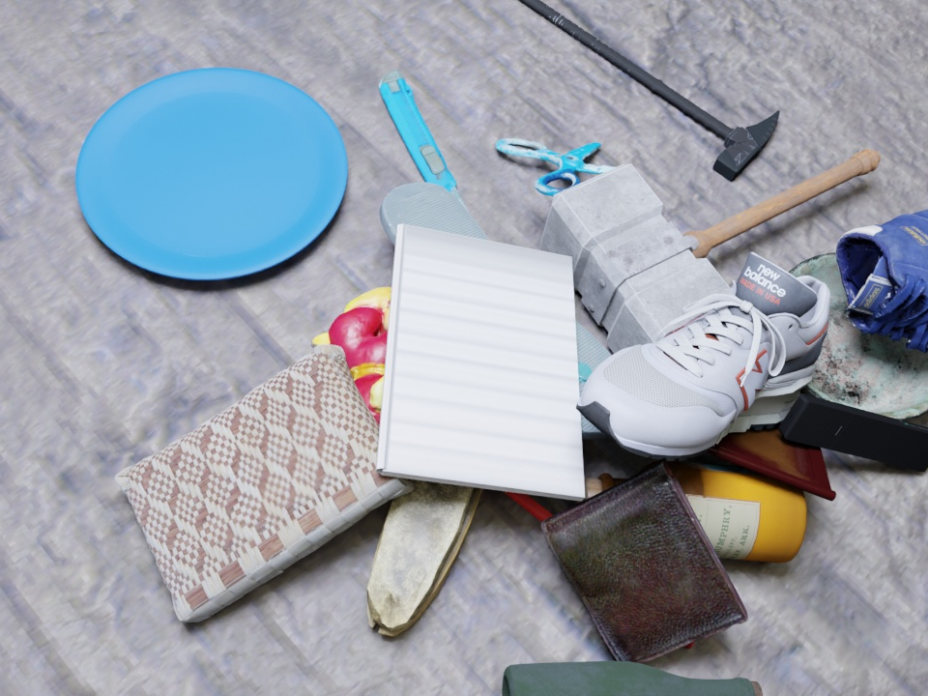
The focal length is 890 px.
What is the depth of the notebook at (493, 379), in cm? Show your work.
Opposite edges: (479, 238), (479, 488)
Actual size across the line of sight ≈ 18.1 cm
Apparent size = 488 - 238 = 250 px
Depth = focal length * actual size / apparent size = 890 * 18.1 / 250 = 64.4 cm
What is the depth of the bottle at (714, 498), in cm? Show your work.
Opposite edges: (587, 487), (805, 530)
Actual size across the line of sight ≈ 16.3 cm
Apparent size = sqrt((805 - 587)^2 + (530 - 487)^2) = 222 px
Depth = focal length * actual size / apparent size = 890 * 16.3 / 222 = 65.3 cm
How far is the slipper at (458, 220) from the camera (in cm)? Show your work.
Opposite edges: (380, 208), (600, 431)
Actual size across the line of sight ≈ 24.7 cm
Apparent size = sqrt((600 - 380)^2 + (431 - 208)^2) = 313 px
Depth = focal length * actual size / apparent size = 890 * 24.7 / 313 = 70.2 cm
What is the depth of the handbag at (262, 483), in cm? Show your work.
Opposite edges: (151, 553), (370, 413)
Actual size across the line of sight ≈ 18.1 cm
Apparent size = sqrt((370 - 151)^2 + (553 - 413)^2) = 260 px
Depth = focal length * actual size / apparent size = 890 * 18.1 / 260 = 62.0 cm
